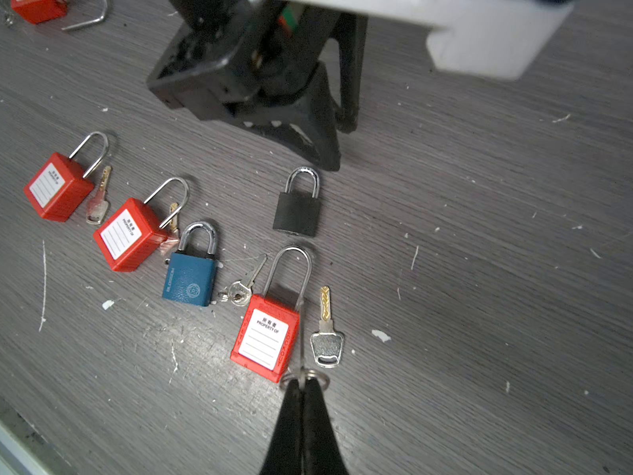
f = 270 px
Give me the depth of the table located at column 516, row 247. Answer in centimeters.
It's 18.8 cm away.

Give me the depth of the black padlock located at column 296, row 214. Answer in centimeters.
It's 19.8 cm away.

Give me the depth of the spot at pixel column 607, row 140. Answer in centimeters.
It's 19.1 cm away.

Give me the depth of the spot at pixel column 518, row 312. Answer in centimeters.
It's 18.1 cm away.

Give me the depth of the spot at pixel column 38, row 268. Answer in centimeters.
It's 23.8 cm away.

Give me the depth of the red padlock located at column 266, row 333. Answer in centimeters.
It's 18.0 cm away.

